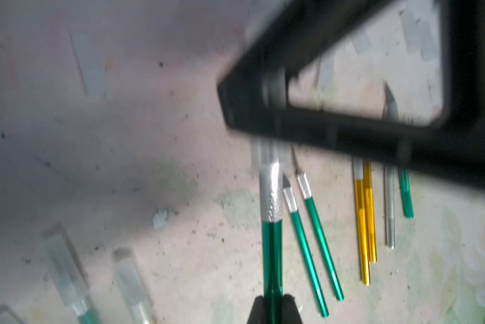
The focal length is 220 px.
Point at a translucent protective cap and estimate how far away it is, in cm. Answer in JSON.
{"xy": [58, 258], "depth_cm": 13.7}
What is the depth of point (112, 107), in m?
0.147
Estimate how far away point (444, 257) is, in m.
0.249
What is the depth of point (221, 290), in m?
0.169
